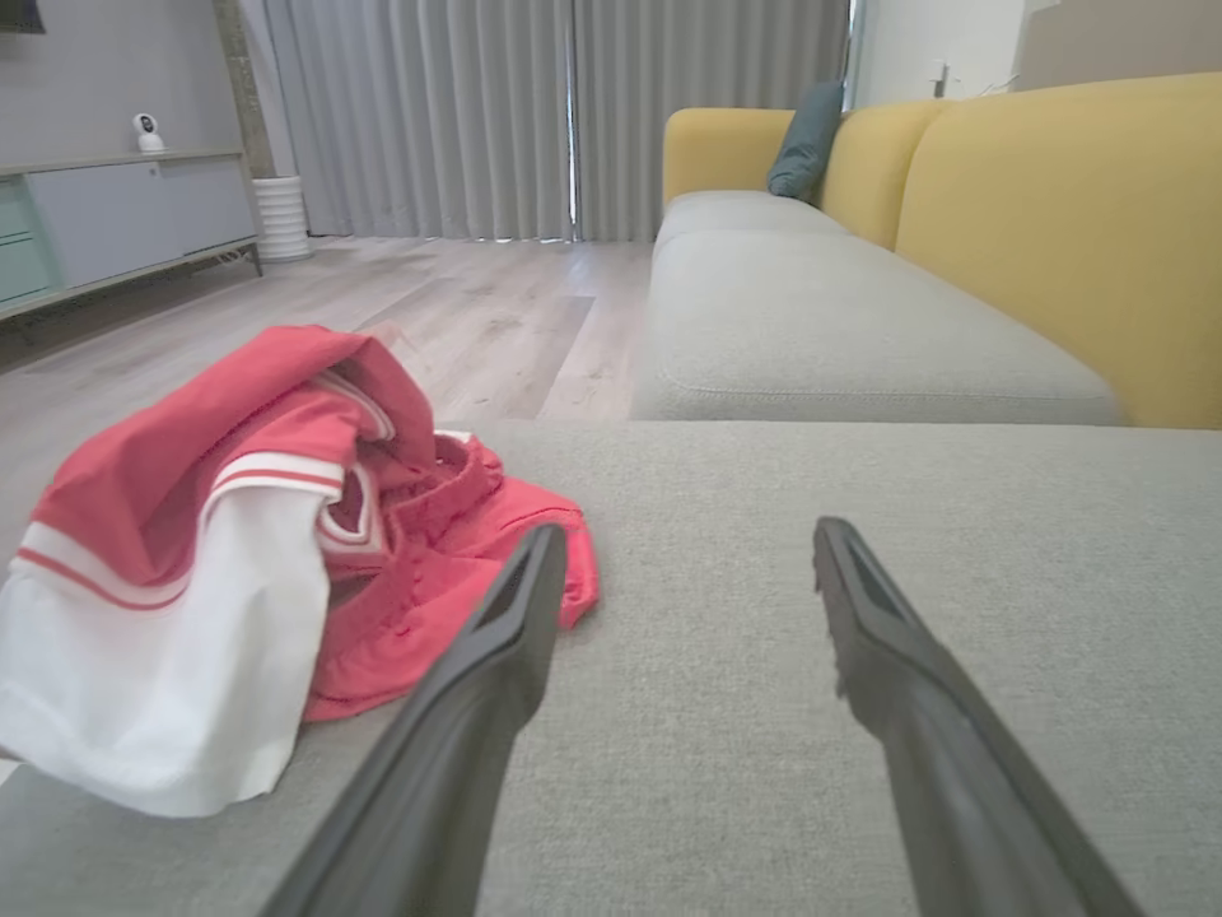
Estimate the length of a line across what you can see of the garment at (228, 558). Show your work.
Real size ≈ 13.6 cm
Opposite edges: (147, 409), (316, 718)
Size in the image = √((316 − 147)² + (718 − 409)²) = 352 px
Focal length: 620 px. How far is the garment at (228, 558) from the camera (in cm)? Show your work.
Depth = focal length × real size ÷ size in the image = 620 × 13.6 ÷ 352 = 24.0 cm
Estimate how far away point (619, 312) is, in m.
2.241
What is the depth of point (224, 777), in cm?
20.4
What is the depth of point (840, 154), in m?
2.113
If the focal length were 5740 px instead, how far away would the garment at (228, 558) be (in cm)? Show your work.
Depth = focal length × real size ÷ size in the image = 5740 × 13.6 ÷ 352 = 221.8 cm
